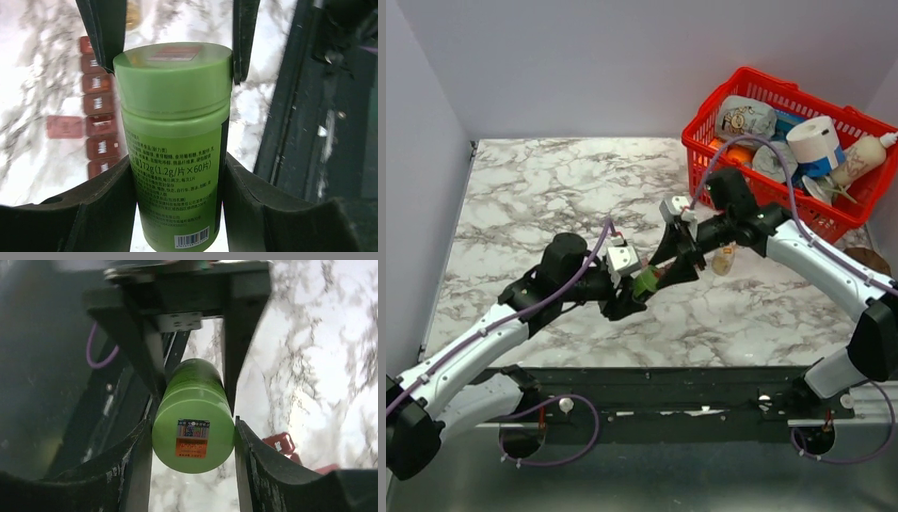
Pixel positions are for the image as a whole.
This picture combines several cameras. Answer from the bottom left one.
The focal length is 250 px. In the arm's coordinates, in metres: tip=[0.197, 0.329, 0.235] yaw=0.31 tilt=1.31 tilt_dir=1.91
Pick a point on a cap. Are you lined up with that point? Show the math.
Cap: pixel (193, 431)
Where the gripper would land if lowered vertically: (195, 427)
Gap right in the picture: about 0.000 m
Gap up in the picture: about -0.004 m
Picture right, in the arm's axes = (cos(yaw), sin(yaw)) = (cos(0.31), sin(0.31)) = (0.952, 0.305)
Picture up, in the arm's axes = (-sin(yaw), cos(yaw)) = (-0.305, 0.952)
Move = gap right * picture right + gap up * picture up = 0.000 * (0.952, 0.305) + (-0.004) * (-0.305, 0.952) = (0.001, -0.004) m
Target = tip + move = (0.197, 0.329) + (0.001, -0.004) = (0.198, 0.325) m
Distance to move = sqrt(0.001^2 + (-0.004)^2) = 0.004 m
Lined up (within 0.02 m)? 0.004 < 0.02, so yes
